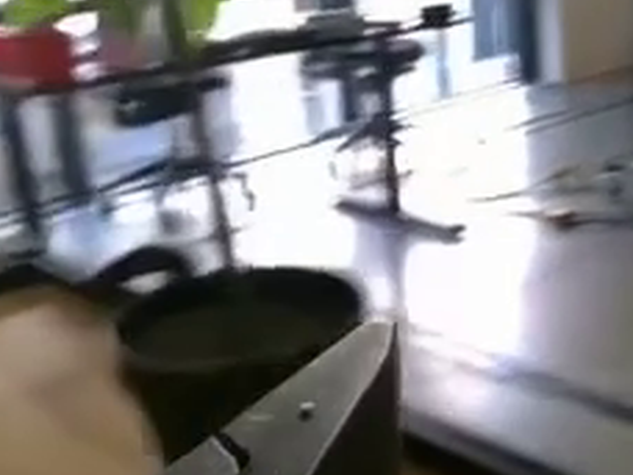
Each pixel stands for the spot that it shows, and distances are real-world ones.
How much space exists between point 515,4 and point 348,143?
4.976ft

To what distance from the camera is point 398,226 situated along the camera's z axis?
12.589 ft

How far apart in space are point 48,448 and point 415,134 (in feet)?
15.072

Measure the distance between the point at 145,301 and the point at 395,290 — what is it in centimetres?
274.1

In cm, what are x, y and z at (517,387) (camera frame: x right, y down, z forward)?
(55.3, 40.8, 241.9)

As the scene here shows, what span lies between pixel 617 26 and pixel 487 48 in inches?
35.50

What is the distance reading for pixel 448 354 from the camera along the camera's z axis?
2.661 m

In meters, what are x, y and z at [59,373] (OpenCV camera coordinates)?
(-0.166, 0.089, 0.634)

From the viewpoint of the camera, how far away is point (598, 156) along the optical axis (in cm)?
437.9

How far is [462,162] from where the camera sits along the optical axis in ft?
15.024

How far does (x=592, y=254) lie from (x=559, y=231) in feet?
0.940

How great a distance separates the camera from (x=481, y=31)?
527.4cm

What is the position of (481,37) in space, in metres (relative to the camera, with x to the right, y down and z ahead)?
(0.996, -1.197, 5.280)

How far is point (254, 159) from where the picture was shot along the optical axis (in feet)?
14.876

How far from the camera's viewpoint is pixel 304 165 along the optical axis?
4676 millimetres

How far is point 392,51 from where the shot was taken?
345.5cm

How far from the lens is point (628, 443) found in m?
2.079

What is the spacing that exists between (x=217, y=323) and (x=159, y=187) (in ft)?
12.718
